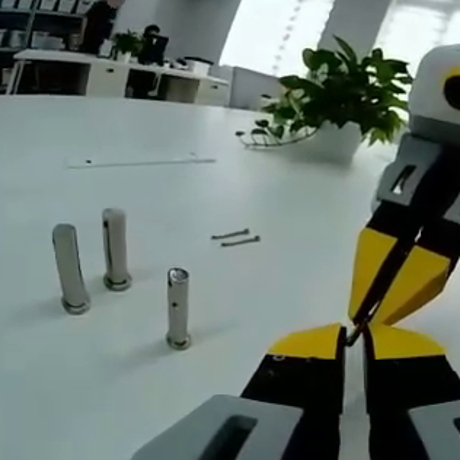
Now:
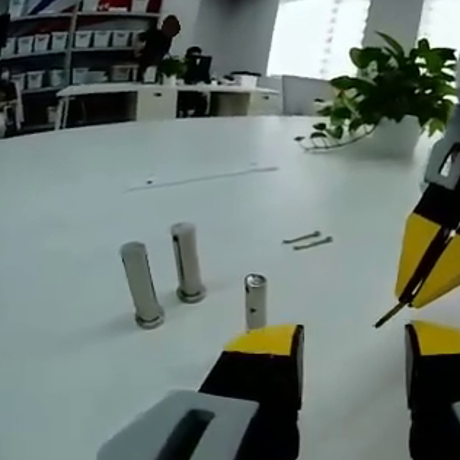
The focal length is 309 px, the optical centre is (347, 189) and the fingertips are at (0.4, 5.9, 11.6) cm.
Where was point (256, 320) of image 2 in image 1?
[178, 315]
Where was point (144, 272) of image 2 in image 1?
[73, 256]
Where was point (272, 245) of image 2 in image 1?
[201, 239]
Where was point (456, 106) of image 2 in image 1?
[408, 128]
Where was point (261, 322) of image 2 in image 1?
[184, 317]
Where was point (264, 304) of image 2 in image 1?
[186, 300]
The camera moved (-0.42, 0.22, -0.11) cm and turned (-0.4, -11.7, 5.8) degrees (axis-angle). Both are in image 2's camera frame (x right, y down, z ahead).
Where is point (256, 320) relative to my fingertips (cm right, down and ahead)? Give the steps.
Same point in image 1: (178, 315)
Lens distortion: too large to triangulate
Depth ≈ 18.0 cm
Right of the camera ≈ -5.8 cm
Down from the camera ≈ 8.4 cm
Offset = (right, down, depth) − fingertips = (-5.8, 8.4, 18.0) − (0.4, 5.9, 11.6) = (-6.2, 2.5, 6.4) cm
Between the fingers? no
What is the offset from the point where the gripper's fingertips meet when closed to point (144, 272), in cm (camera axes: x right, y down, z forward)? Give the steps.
Same point in image 1: (73, 256)
Lens distortion: too large to triangulate
Depth ≈ 17.2 cm
Right of the camera ≈ -13.8 cm
Down from the camera ≈ 5.7 cm
Offset = (right, down, depth) − fingertips = (-13.8, 5.7, 17.2) − (0.4, 5.9, 11.6) = (-14.2, -0.2, 5.6) cm
Between the fingers? no
